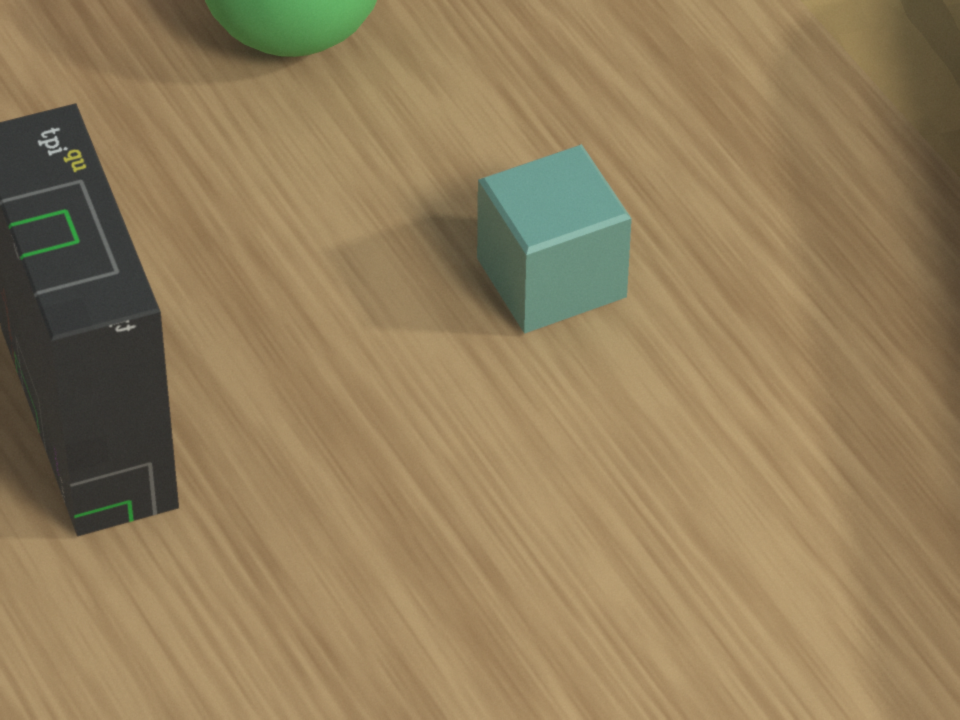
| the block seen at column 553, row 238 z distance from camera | 99 cm. |
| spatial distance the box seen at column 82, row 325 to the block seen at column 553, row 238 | 15 cm. |
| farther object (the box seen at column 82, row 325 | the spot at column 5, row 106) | The spot at column 5, row 106. |
